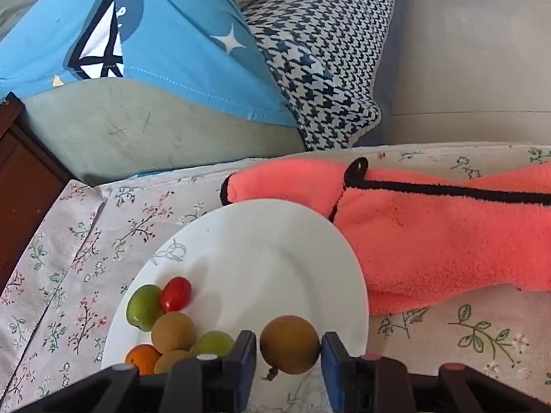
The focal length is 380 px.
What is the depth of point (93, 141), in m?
0.398
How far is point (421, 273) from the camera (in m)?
0.185
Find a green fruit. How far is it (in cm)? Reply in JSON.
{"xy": [143, 309], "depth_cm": 26.0}
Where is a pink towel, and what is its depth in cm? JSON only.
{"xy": [430, 240], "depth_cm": 18.7}
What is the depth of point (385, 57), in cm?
67.1
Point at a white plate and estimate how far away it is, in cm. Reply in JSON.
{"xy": [258, 260], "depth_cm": 26.0}
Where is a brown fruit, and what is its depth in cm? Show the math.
Position in the image: (289, 342)
Opposite edges: (284, 315), (295, 374)
Size in pixels = √((295 - 284)² + (374 - 315)²) = 60 px
Real size ≈ 2.2 cm
Distance = focal length · real size / size in pixels = 380 · 2.2 / 60 = 13.9 cm
